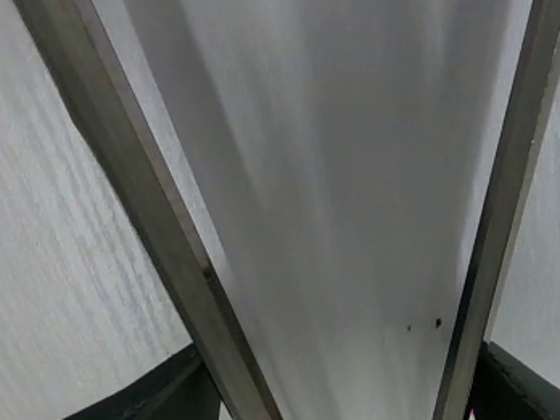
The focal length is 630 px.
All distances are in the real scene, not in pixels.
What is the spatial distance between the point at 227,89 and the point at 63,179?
42mm

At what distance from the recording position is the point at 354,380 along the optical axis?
0.149 metres

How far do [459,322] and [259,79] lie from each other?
7.0 centimetres

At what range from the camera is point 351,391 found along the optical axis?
15.1cm

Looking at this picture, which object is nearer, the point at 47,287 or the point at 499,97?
the point at 499,97

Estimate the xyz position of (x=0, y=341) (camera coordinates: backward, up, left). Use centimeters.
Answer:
(-15.8, -3.3, 6.8)

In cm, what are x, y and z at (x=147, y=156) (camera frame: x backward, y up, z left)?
(-13.6, 1.1, 2.7)

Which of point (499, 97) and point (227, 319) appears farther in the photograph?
point (227, 319)

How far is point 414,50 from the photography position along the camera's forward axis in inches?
4.78

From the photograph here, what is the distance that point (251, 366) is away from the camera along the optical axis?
0.497 ft

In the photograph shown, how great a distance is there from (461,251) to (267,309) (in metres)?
0.046

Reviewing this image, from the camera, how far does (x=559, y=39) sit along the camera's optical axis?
0.384 feet

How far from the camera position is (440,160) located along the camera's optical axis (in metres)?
0.128

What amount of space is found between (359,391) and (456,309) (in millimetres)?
32

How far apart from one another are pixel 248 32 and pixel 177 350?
76 millimetres

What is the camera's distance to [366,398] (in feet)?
0.496

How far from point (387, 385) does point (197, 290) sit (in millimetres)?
51

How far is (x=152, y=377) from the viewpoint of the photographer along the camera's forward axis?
119mm

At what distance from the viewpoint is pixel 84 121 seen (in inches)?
5.30

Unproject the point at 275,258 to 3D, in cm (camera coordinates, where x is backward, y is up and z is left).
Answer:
(-14.1, -1.1, 0.1)
